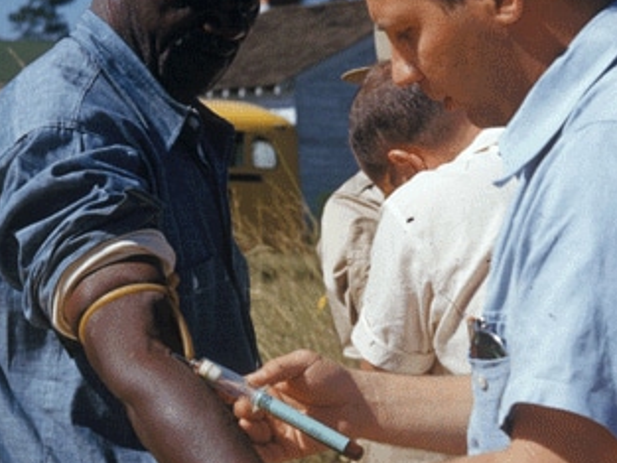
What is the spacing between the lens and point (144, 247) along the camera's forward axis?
2.21 metres

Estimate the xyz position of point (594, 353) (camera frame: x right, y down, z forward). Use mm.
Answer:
(303, 130, 1510)

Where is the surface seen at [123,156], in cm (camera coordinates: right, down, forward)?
(-31, -13, 243)

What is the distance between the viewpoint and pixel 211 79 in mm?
2769

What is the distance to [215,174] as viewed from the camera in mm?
2790

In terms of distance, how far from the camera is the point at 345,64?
3467 cm

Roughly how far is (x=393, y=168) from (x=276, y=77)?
30.3 m

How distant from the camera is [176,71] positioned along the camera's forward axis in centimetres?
270

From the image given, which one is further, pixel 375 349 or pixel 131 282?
pixel 375 349

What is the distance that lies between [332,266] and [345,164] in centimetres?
2715

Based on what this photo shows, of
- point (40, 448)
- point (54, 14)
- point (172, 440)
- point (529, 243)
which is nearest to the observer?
point (529, 243)

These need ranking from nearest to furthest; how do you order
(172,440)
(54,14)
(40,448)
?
(172,440) → (40,448) → (54,14)

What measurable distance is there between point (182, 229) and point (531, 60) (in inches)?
38.4

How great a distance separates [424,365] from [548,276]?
1353mm

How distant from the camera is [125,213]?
2.24 metres

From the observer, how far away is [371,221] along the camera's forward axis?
13.9 feet

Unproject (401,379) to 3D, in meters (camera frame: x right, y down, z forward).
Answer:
(0.16, 0.25, 2.40)

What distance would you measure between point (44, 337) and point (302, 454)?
49 centimetres

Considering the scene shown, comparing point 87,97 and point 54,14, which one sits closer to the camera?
point 87,97

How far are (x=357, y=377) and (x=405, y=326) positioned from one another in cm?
49

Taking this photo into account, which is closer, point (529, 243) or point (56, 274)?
point (529, 243)

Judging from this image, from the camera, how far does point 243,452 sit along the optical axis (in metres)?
2.00

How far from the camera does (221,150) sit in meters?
2.89
